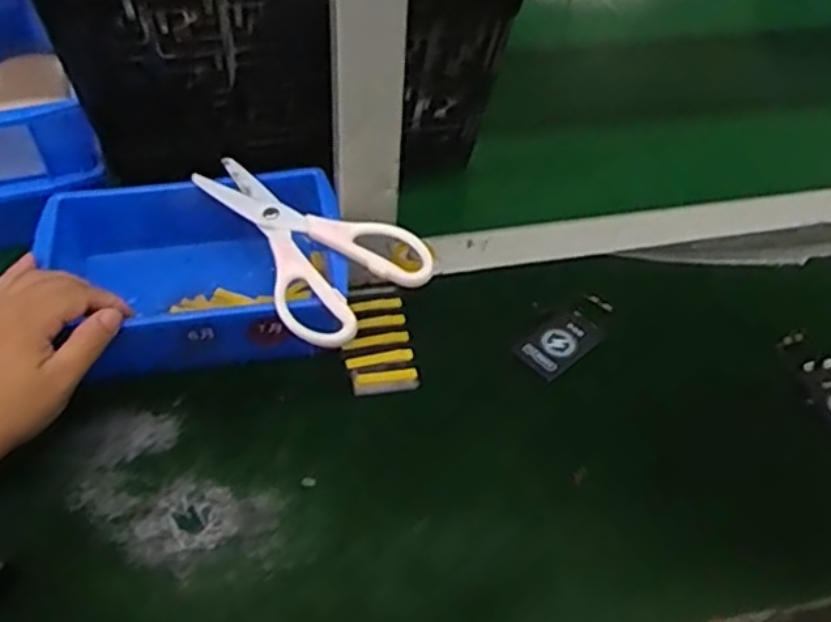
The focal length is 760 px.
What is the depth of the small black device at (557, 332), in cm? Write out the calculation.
Opposite edges: (528, 367), (607, 301)
Real span ≈ 7.4 cm
Span in pixels = √((607 - 528)² + (367 - 301)²) = 103 px
Depth = focal length × real span / span in pixels = 760 × 7.4 / 103 = 54.6 cm
